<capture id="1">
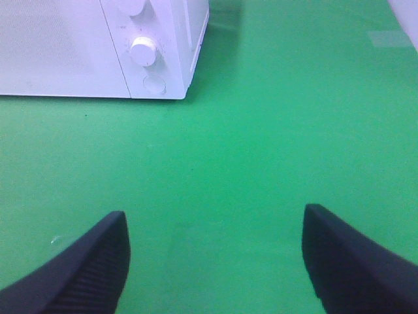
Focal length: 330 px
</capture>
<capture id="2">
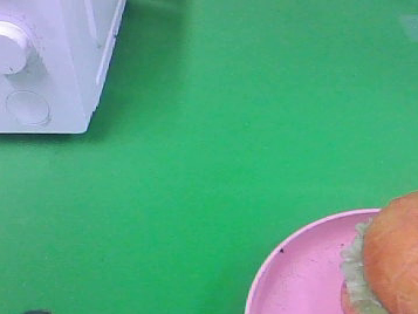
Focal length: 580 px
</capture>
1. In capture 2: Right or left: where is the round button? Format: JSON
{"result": "left"}
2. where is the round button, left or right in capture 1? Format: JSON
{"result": "left"}
